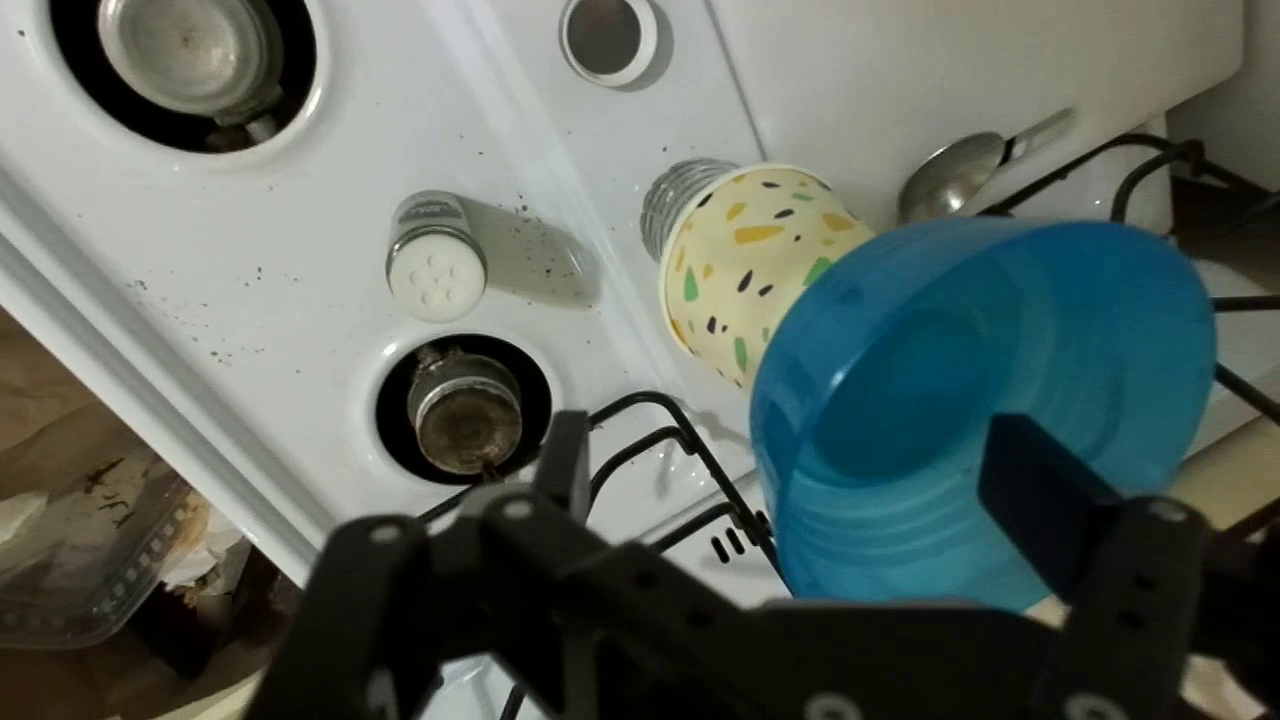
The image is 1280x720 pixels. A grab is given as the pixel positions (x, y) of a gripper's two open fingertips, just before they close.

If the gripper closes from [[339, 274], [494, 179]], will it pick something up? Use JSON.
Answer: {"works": true}

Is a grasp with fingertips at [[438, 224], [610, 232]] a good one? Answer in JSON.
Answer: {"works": false, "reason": "finger_hits_object"}

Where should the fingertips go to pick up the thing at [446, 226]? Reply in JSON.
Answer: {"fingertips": [[362, 262], [503, 253]]}

